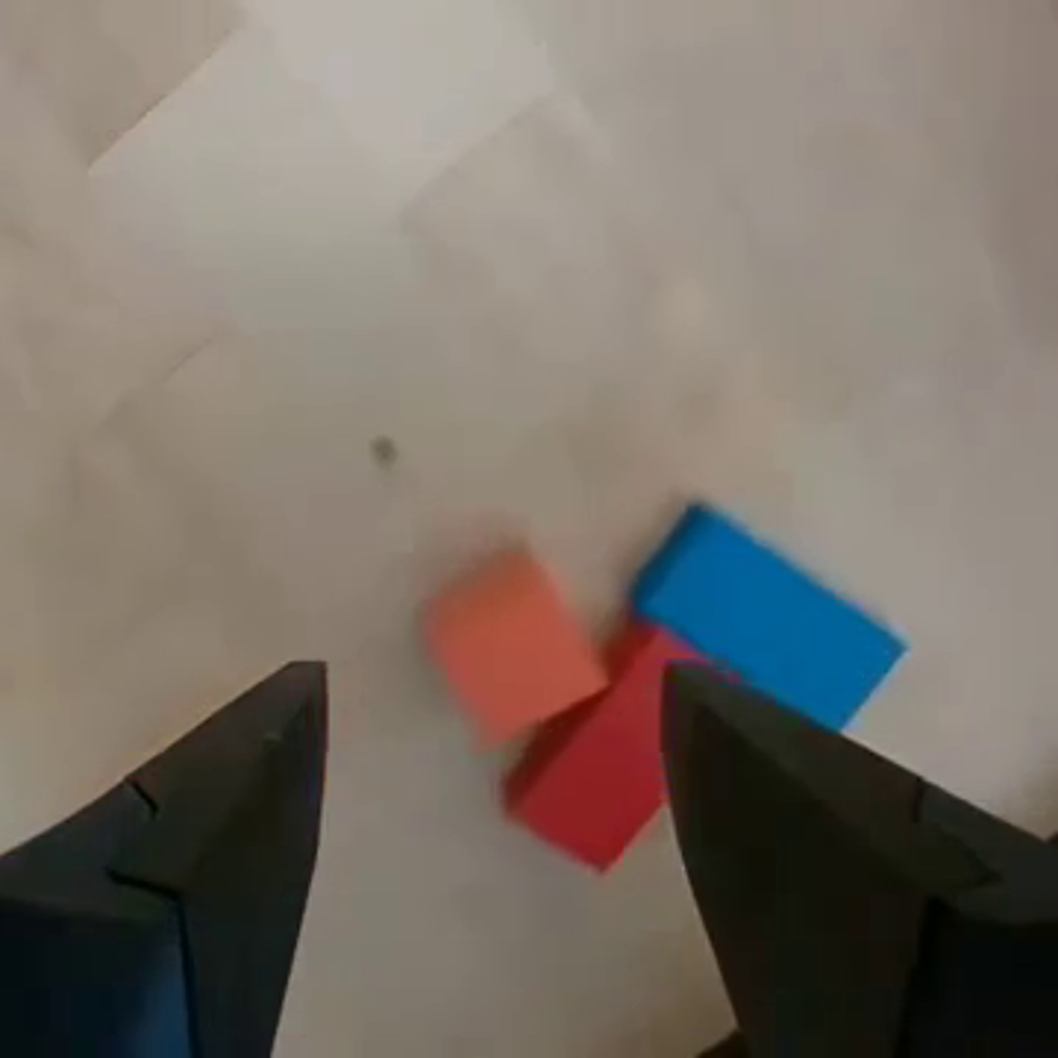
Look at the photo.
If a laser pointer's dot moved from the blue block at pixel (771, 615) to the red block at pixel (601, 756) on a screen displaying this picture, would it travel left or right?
Left
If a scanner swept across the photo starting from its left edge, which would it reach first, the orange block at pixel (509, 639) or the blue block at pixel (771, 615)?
The orange block
